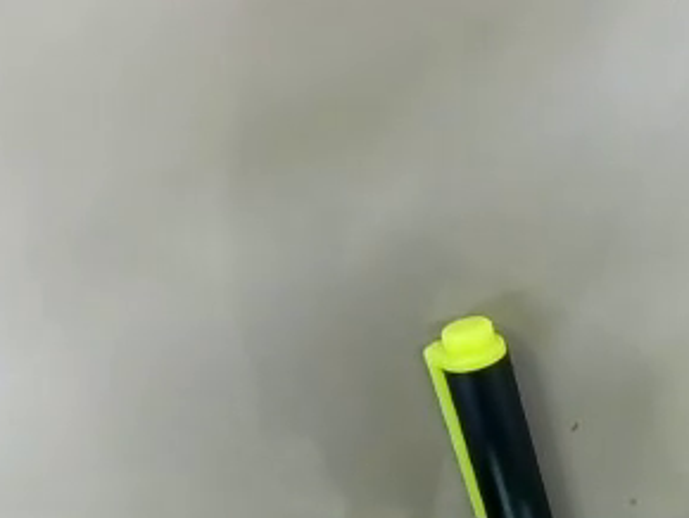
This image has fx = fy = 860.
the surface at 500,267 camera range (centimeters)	13.3
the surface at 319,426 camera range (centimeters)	14.8
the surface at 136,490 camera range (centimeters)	16.1
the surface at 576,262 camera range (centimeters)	13.1
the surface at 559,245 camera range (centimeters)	13.0
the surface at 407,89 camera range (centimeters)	12.8
